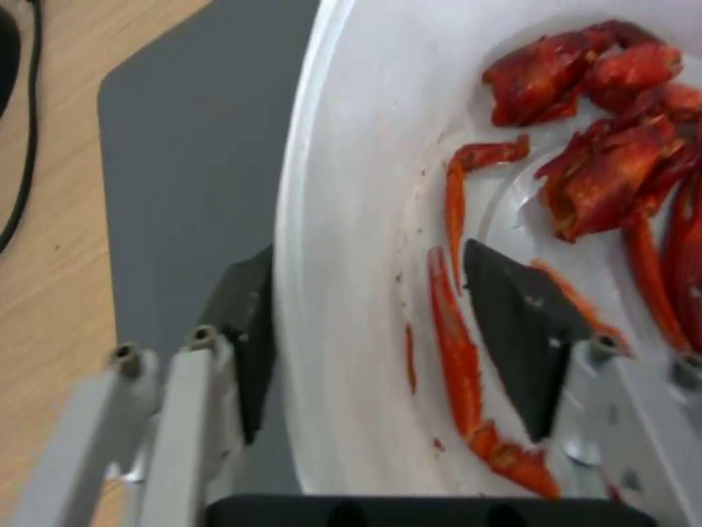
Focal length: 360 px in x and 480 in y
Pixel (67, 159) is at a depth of 0.267 m.
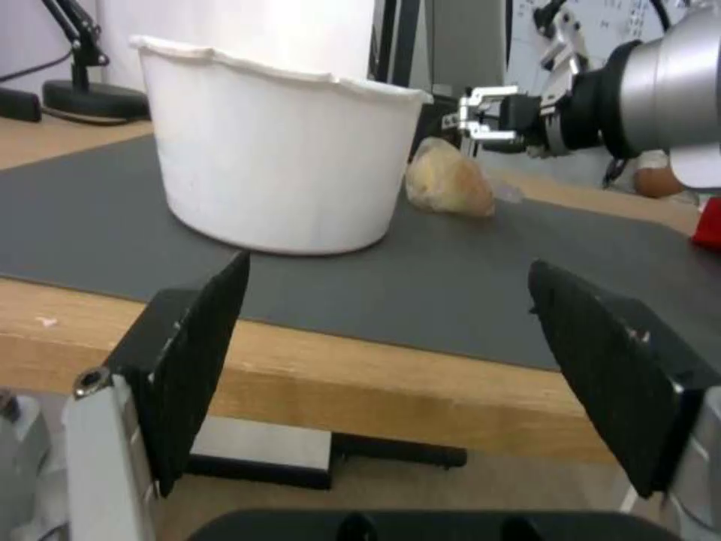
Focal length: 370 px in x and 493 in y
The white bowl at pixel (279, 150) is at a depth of 0.231 m.
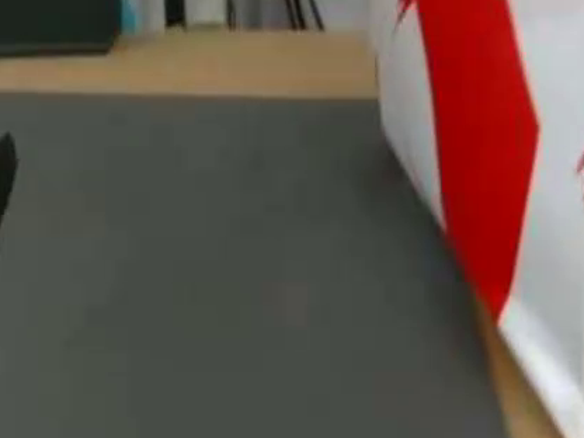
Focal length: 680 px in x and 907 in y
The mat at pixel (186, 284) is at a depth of 0.336 m.
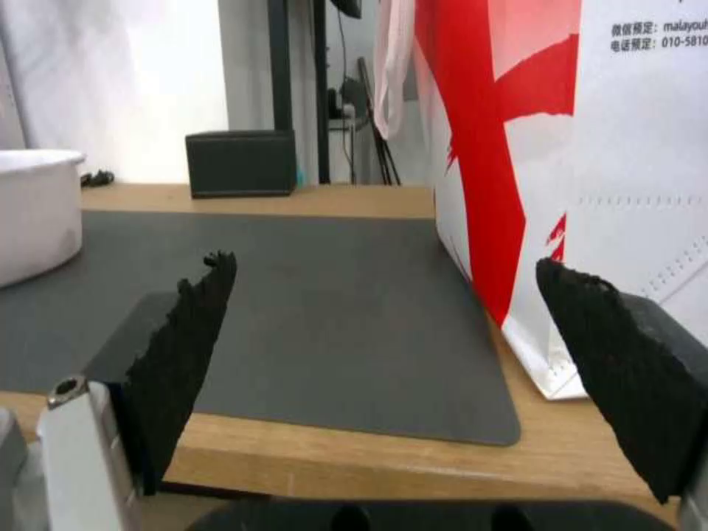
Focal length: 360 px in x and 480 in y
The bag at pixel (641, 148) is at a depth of 0.192 m.
